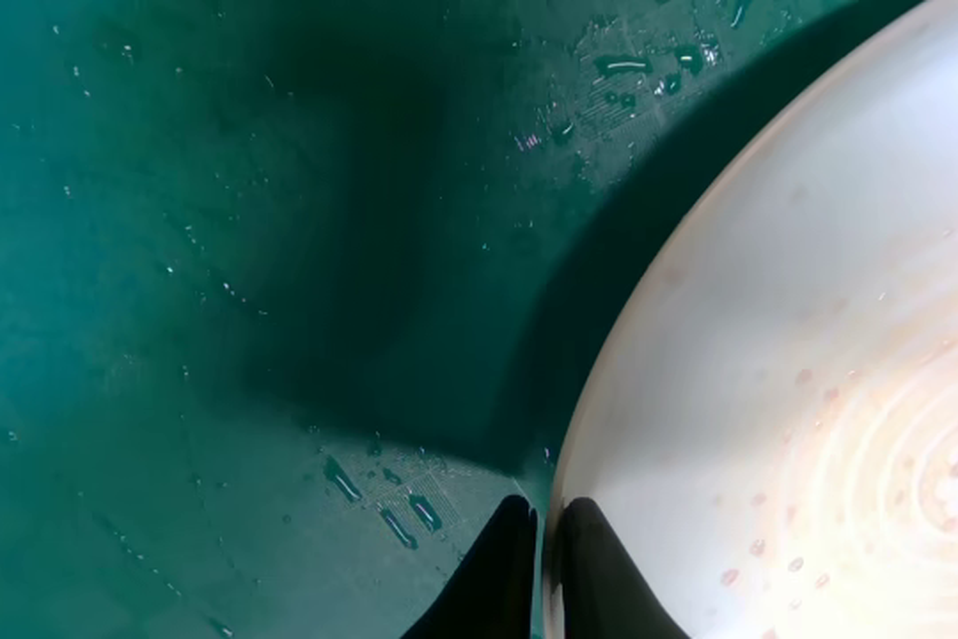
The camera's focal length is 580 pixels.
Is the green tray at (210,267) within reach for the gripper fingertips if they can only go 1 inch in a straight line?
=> no
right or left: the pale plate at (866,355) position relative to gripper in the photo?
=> right
